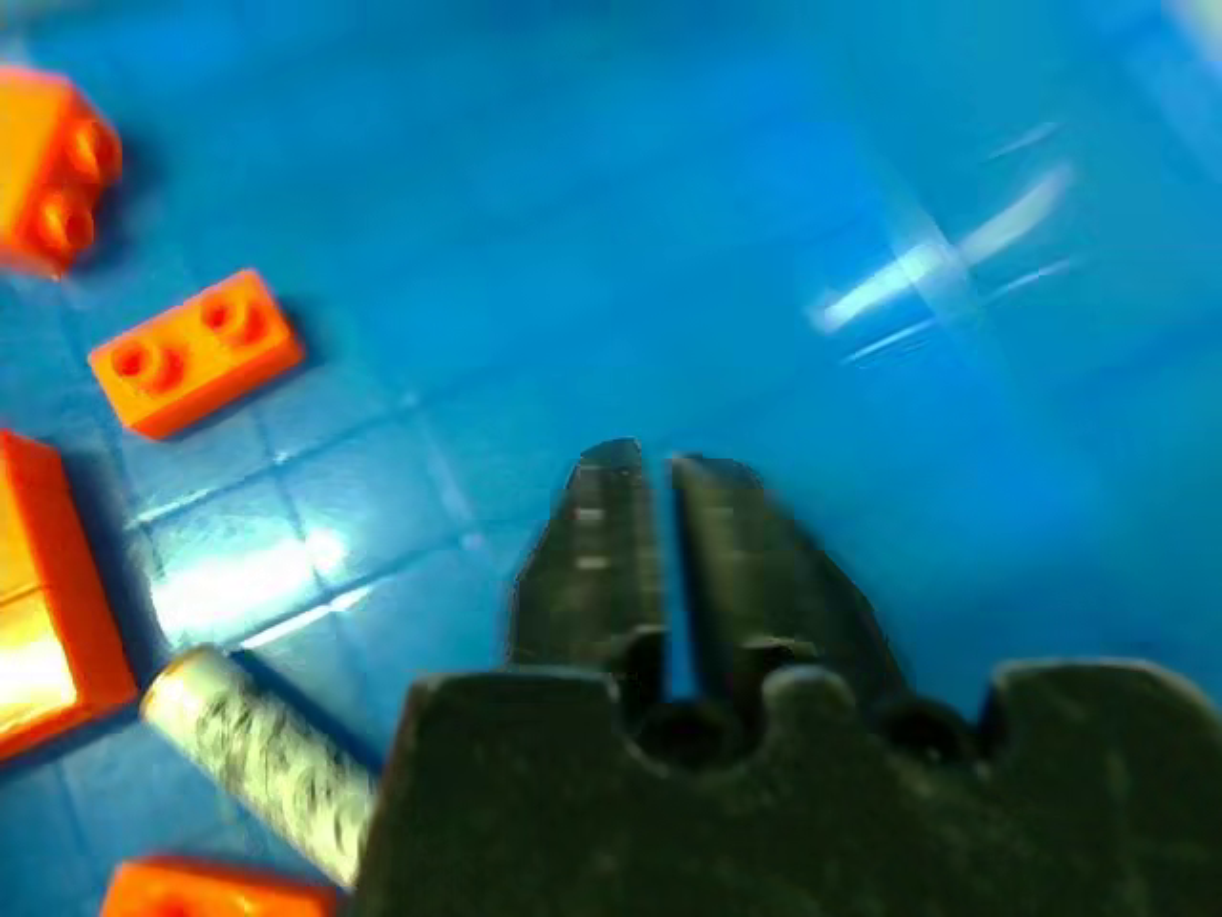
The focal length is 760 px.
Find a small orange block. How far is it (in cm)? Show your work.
Location: (218, 344)
Endpoints: (112, 403), (280, 311)
Apparent span = √((280 − 112)² + (403 − 311)²) = 192 px
True span ≈ 3.3 cm
Depth = focal length × true span ÷ apparent span = 760 × 3.3 ÷ 192 = 13.1 cm
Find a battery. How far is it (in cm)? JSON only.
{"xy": [243, 736], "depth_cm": 11.2}
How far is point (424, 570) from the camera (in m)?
0.14
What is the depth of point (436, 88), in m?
0.16
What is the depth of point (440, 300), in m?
0.15
